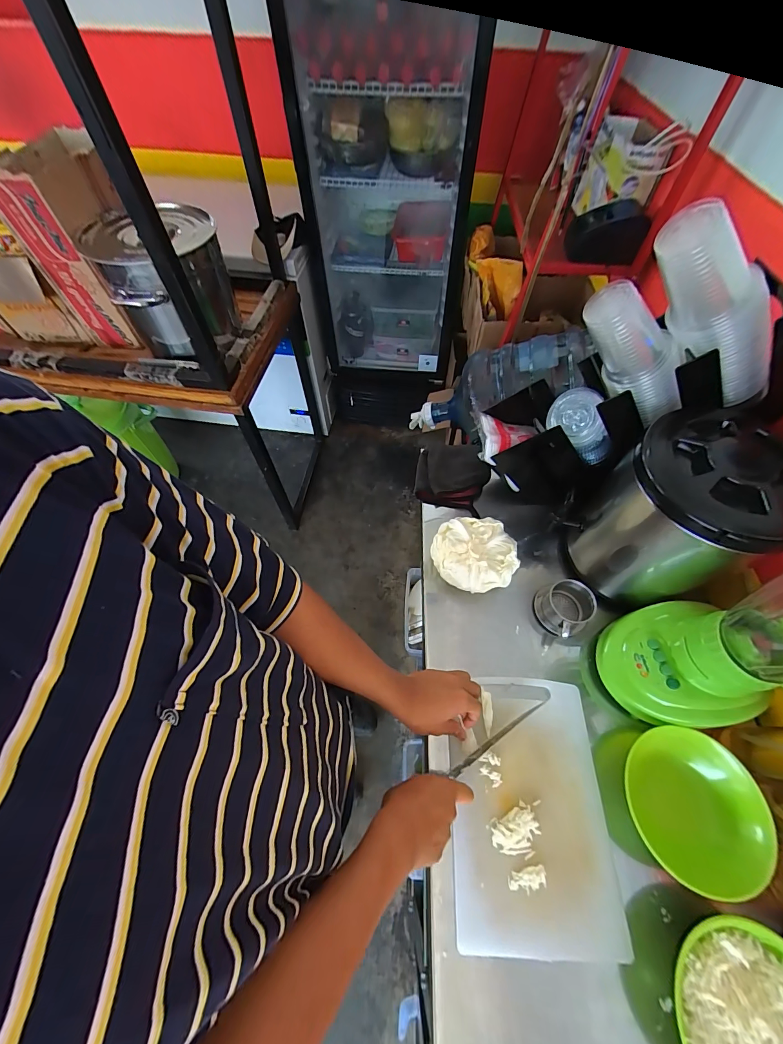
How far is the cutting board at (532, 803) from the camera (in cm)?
50.1
